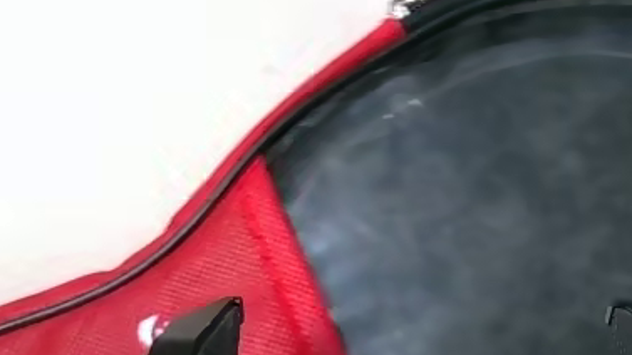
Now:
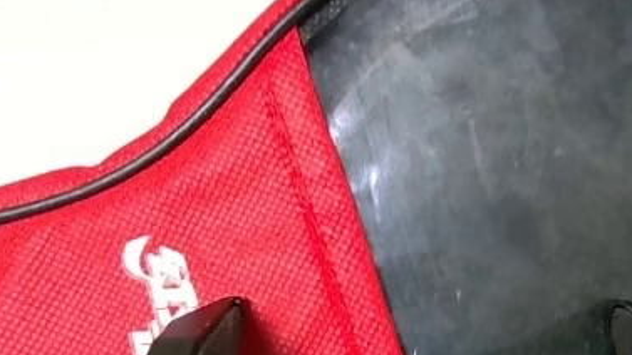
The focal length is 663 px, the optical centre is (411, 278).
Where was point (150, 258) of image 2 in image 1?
[157, 330]
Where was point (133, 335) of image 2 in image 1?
out of view
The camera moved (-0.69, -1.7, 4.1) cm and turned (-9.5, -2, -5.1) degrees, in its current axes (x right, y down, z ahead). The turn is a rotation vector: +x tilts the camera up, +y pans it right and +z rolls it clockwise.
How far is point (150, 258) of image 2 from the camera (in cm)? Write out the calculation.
Match in image 1: (157, 330)
Lens distortion: small
Corrected for the turn = (157, 330) rotated by (9.5, 2, 5.1) degrees = (184, 198)
Disparity in y = 198 - 258 = -60 px
Pixels from centre = 198 - 278 = -80 px
Depth = (focal length * move down - pixels from centre * move ahead) / disparity = (663 * (-1.7) - (-80) * 4.1) / (-60) = (-1127.1 - (-328)) / (-60) = -799.1 / (-60) = 13.3 cm
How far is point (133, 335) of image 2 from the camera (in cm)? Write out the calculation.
Match in image 1: out of view, so can't triangulate
Depth: about 13.8 cm
